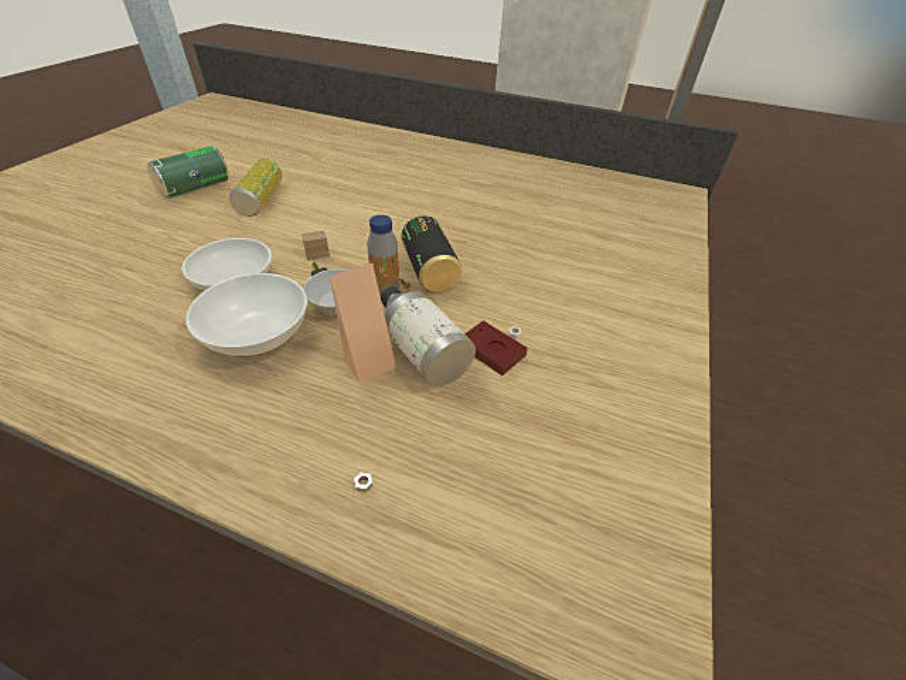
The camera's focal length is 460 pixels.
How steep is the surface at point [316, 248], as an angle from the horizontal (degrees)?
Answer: 90
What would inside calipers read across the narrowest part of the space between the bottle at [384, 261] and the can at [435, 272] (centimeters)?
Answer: 2.2
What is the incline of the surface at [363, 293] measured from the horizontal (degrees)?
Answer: 72
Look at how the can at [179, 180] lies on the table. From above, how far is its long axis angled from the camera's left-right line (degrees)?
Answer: 45
